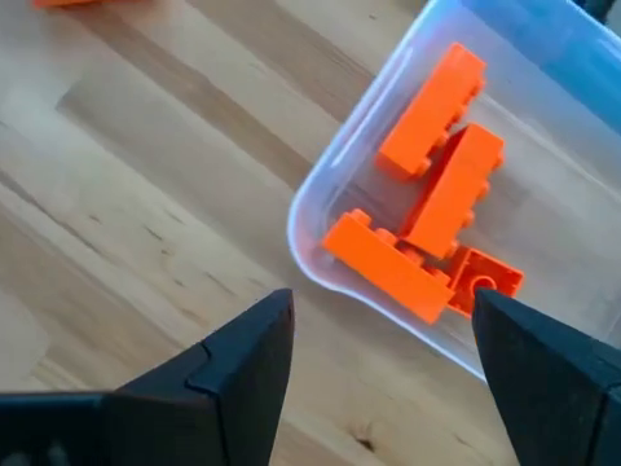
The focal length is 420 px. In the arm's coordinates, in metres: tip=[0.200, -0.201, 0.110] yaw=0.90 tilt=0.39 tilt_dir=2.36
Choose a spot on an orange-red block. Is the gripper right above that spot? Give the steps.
Orange-red block: at (387, 264)
Where the gripper would land: (361, 279)
Offset right in the picture ≈ 0.012 m
Offset up in the picture ≈ 0.007 m
Picture right, in the arm's axes = (cos(yaw), sin(yaw)) = (cos(0.90), sin(0.90)) = (0.622, 0.783)
Picture up, in the arm's axes = (-sin(yaw), cos(yaw)) = (-0.783, 0.622)
Move = offset right × picture right + offset up × picture up = 0.012 × (0.622, 0.783) + 0.007 × (-0.783, 0.622) = (0.002, 0.014) m
New position = tip + move = (0.200, -0.201) + (0.002, 0.014) = (0.202, -0.187) m
Length of the move = √(0.002² + 0.014²) = 0.014 m
Lined up (within 0.02 m)? 0.014 < 0.02, so yes
